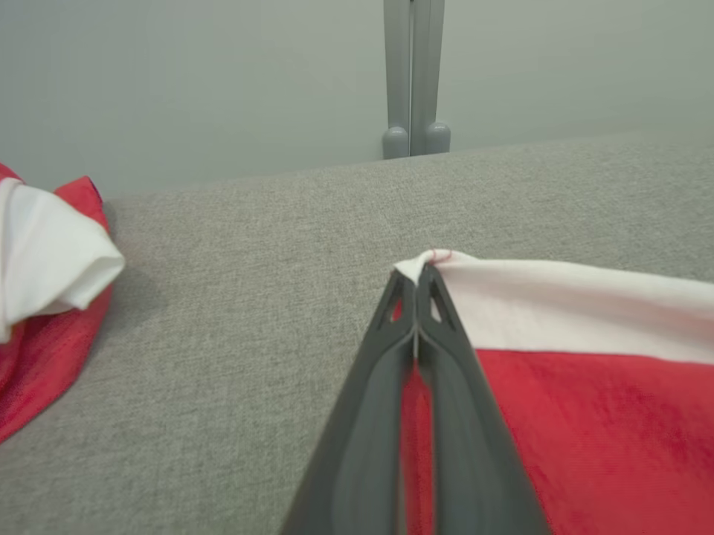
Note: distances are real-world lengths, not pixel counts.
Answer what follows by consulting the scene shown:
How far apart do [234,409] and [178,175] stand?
1.630 feet

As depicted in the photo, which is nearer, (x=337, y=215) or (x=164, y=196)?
(x=337, y=215)

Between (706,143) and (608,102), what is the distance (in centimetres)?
37.0

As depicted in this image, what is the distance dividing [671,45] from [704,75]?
0.105m

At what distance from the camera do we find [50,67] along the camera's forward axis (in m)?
0.426

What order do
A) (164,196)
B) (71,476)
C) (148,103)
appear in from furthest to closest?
(148,103) > (164,196) > (71,476)

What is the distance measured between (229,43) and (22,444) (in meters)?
0.438

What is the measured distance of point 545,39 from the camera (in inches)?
17.41

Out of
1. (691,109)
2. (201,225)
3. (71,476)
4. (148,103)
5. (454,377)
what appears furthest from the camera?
(691,109)

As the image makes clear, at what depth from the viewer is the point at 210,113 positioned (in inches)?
19.01

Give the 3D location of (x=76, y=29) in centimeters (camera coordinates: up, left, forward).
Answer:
(25.6, 30.1, 40.2)

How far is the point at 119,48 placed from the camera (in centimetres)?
42.0

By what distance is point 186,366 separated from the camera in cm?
14.0

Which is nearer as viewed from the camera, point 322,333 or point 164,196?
point 322,333

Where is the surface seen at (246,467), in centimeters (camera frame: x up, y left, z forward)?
(-6.0, 3.3, 11.4)

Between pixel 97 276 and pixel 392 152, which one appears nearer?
pixel 97 276

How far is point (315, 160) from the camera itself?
0.544 metres

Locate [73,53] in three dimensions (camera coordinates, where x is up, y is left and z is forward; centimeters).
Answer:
(23.8, 31.5, 41.9)

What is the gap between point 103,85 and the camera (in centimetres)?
44.6

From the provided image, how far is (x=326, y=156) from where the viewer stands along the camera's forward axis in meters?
0.541

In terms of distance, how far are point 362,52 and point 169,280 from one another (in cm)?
39.5

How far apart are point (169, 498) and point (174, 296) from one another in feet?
0.263

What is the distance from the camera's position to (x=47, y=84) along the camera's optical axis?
1.440 ft
